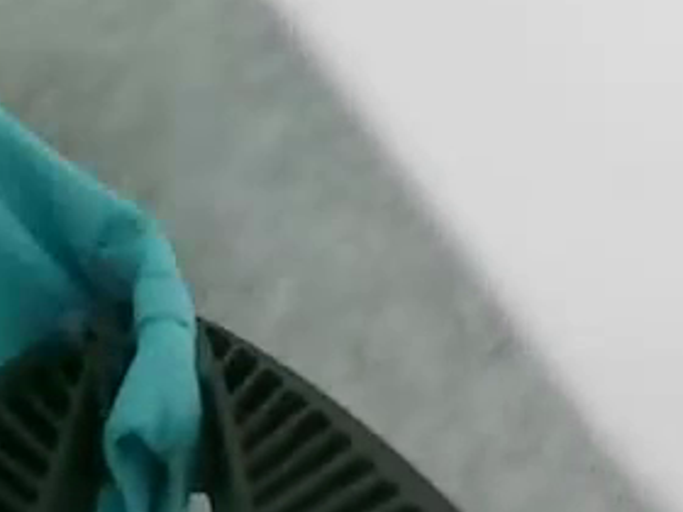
How far is the spot at pixel <491, 86> from the spot at pixel <535, 376> (metres)?
0.146m
Distance from camera to the spot at pixel <464, 335>: does it exceed 0.3m? (yes/no)
yes
Under 0.2m from the camera, the spot at pixel <154, 101>? (yes/no)
no
Which has more distance from the camera: the spot at pixel <491, 86> or the spot at pixel <503, 413>?
the spot at pixel <503, 413>
